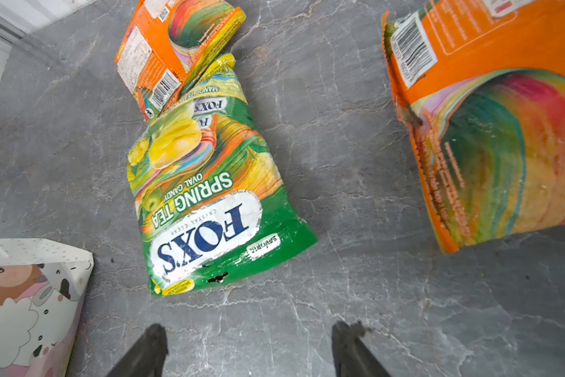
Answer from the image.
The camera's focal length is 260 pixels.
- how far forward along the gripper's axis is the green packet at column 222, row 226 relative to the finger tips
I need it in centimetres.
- 8.2 cm
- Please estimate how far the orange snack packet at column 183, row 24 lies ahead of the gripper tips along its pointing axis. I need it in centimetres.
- 21.2 cm
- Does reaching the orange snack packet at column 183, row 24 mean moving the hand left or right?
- Left
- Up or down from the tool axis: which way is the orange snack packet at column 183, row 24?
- Up
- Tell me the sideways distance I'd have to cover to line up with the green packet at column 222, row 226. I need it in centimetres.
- 1.4 cm left
